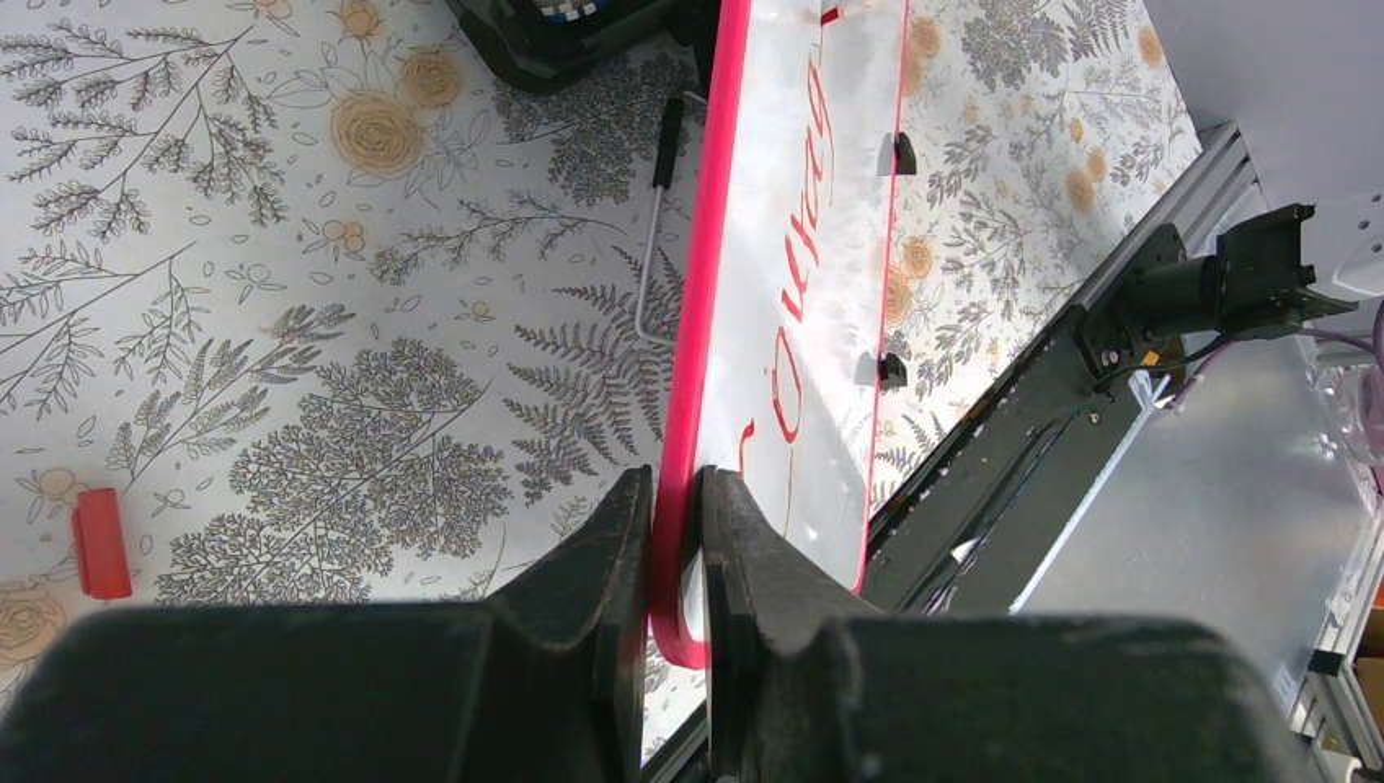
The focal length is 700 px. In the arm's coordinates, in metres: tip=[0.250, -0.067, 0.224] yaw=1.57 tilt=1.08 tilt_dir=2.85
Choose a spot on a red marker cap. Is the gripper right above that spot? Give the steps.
Red marker cap: pixel (103, 566)
Where the gripper would land: (476, 490)
Offset right in the picture ≈ -0.138 m
Offset up in the picture ≈ -0.029 m
Picture right, in the arm's axes = (cos(yaw), sin(yaw)) = (cos(1.57), sin(1.57)) = (0.001, 1.000)
Picture up, in the arm's axes = (-sin(yaw), cos(yaw)) = (-1.000, 0.001)
Move = offset right × picture right + offset up × picture up = -0.138 × (0.001, 1.000) + (-0.029) × (-1.000, 0.001) = (0.029, -0.138) m
Target = tip + move = (0.250, -0.067) + (0.029, -0.138) = (0.279, -0.205) m
Distance to move = √(0.029² + (-0.138)²) = 0.141 m
Lined up (within 0.02 m)? 0.141 ≥ 0.02, so no
